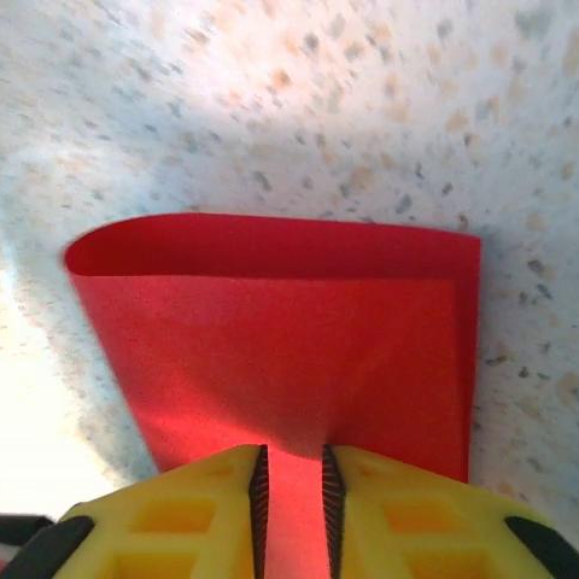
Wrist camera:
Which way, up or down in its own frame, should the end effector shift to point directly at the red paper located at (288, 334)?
up
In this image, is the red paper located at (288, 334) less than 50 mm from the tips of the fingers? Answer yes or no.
yes
